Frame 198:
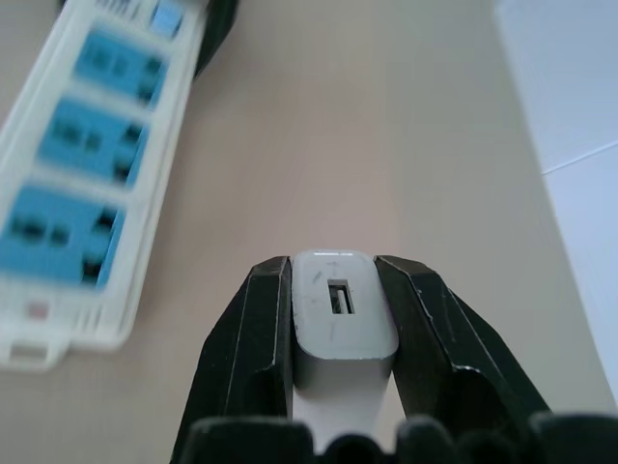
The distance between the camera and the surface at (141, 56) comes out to 19.1 centimetres.
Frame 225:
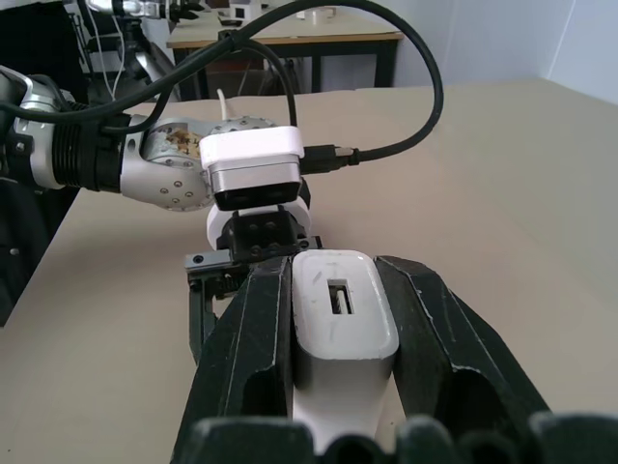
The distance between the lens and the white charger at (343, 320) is 8.1 centimetres.
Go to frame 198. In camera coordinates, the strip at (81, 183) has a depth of 15.5 centimetres.
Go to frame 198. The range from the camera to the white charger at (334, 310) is 8.4 centimetres.
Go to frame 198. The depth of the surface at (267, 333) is 6.4 centimetres.
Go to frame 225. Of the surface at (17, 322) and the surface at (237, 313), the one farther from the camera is the surface at (17, 322).
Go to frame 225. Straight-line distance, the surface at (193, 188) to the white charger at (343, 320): 20.8 centimetres.
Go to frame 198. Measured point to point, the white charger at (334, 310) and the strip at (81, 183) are 12.7 centimetres apart.
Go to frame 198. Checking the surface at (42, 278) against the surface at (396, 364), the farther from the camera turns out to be the surface at (42, 278).
